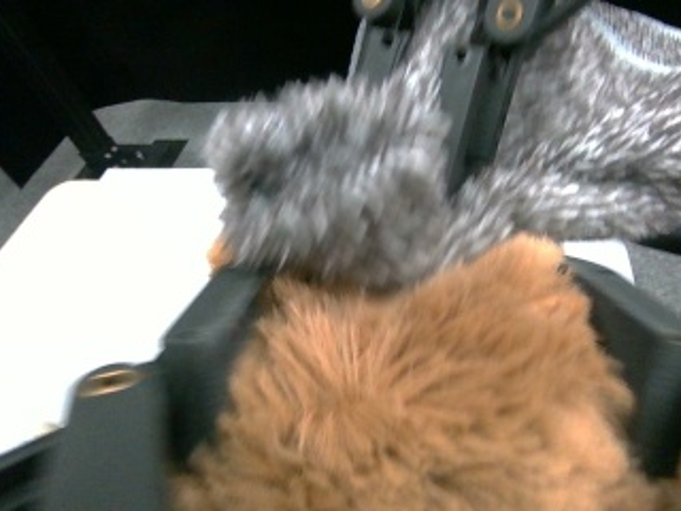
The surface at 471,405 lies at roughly 6.8 centimetres from the camera.
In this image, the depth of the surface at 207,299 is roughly 7.9 centimetres.
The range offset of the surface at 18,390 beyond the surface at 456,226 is 25.9 centimetres.
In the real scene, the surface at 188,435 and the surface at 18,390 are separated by 36.3 centimetres, point to point.
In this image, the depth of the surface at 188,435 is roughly 6.9 centimetres.
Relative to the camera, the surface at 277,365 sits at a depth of 7.4 centimetres.
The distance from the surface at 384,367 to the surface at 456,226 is 3.6 centimetres.
